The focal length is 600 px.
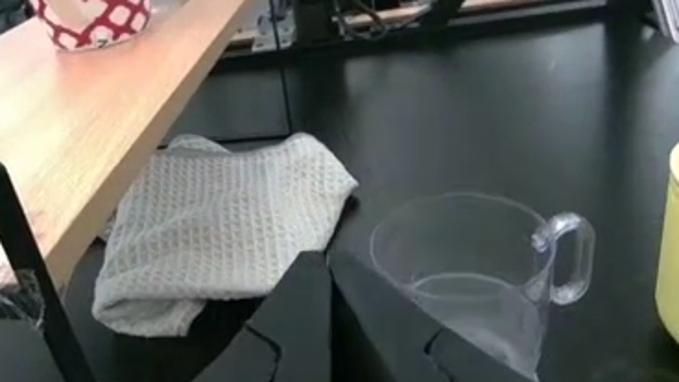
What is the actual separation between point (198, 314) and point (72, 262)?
179 mm

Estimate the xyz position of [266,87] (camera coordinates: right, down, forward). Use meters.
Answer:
(-0.082, -0.115, 0.657)

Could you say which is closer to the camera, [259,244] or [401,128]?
[259,244]

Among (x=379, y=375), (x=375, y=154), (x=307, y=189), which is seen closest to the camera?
(x=379, y=375)

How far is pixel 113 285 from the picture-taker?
1.074 ft

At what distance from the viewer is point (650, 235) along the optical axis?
0.363 metres

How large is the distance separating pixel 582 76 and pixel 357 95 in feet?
0.684

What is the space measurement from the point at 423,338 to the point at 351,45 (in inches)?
26.90

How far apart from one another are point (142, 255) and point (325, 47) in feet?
1.460

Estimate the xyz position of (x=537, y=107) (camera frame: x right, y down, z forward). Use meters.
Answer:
(0.167, -0.071, 0.530)

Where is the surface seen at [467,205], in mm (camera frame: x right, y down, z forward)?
(56, 6, 273)

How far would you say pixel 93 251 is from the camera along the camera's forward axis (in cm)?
41.7

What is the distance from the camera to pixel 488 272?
0.903 ft

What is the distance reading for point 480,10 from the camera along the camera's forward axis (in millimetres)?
758

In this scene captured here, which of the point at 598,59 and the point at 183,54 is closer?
the point at 183,54

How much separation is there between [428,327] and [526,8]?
74.5cm

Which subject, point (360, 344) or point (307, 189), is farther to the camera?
point (307, 189)

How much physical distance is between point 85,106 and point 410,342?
0.789 ft

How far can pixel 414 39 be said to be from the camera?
28.80 inches

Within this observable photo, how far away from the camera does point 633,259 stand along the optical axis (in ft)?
1.139

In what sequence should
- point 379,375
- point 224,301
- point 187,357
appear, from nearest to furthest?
1. point 379,375
2. point 187,357
3. point 224,301

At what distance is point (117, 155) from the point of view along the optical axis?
21.3 cm

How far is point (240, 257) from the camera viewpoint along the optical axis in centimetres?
35.2
